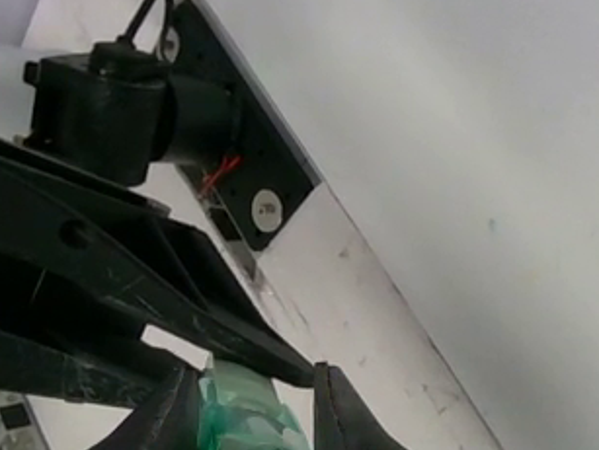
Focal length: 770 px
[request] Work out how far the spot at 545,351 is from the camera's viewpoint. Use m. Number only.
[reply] 0.398
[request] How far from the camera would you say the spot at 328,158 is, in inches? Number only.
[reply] 19.6
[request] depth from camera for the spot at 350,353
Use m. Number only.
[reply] 0.493
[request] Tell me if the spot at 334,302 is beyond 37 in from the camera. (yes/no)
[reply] no
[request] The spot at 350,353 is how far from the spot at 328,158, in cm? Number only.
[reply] 12.6
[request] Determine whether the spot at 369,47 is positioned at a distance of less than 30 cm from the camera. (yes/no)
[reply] no
